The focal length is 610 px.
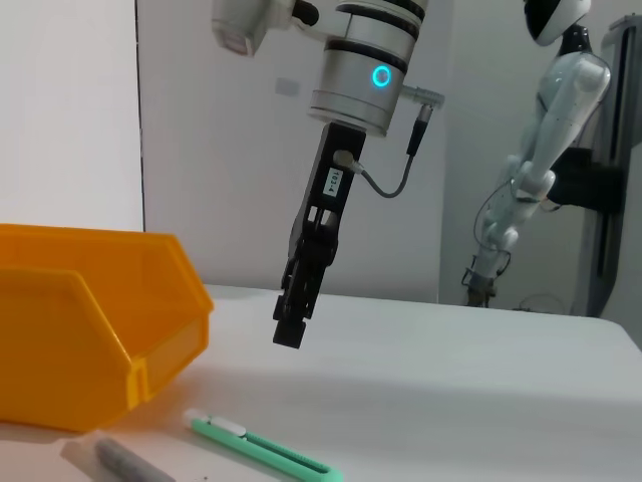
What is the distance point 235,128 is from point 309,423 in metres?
0.46

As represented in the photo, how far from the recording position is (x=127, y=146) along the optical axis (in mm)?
786

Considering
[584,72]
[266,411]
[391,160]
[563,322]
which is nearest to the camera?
[266,411]

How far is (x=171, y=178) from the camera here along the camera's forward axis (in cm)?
81.8

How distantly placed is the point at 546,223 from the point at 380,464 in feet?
6.31

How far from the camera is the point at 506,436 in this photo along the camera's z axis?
1.423ft

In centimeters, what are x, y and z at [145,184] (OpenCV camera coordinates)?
(-22.6, -8.0, 82.5)

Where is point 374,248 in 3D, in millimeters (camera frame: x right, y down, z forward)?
(79, 7, 796)

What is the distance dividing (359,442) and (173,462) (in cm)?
12.5

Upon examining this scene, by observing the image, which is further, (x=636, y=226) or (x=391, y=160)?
(x=636, y=226)

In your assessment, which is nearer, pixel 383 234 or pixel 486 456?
pixel 486 456

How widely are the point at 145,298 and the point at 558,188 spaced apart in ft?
5.63

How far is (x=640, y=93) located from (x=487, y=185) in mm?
560

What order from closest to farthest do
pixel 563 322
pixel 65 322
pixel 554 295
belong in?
pixel 65 322 → pixel 563 322 → pixel 554 295

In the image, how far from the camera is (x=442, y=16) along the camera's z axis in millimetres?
734

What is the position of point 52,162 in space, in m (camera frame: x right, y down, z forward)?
(-0.274, -0.085, 0.647)

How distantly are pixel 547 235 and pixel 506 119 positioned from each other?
433 mm

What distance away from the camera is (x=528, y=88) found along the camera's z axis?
2.15 meters

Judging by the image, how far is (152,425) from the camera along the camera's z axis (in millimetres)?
441

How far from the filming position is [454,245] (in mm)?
2283

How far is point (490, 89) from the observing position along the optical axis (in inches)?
85.70

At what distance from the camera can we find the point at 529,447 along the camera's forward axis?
0.42 m
